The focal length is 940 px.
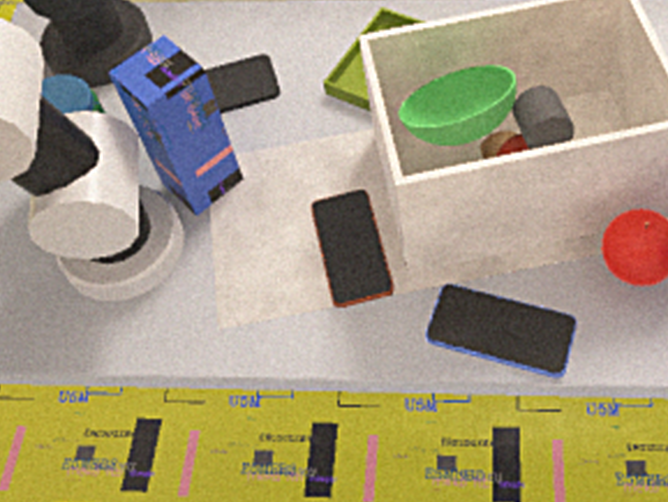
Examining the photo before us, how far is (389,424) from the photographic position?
1758mm

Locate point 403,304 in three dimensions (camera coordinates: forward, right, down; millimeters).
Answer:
(1006, 74, 56)

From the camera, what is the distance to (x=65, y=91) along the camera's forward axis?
1038 mm

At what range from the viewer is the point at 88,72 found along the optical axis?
1.198m

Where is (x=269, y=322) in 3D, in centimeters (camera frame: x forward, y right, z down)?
(101.7, -6.8, 7.5)

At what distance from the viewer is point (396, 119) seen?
1100 millimetres

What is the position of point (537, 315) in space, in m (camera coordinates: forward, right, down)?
(0.969, 0.211, 0.067)

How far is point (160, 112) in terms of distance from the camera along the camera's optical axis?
949 millimetres

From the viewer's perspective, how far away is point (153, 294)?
1055mm

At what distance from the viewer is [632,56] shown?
99.8cm

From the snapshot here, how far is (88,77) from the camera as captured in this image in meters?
1.205

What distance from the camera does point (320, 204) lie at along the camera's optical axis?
107.5 cm
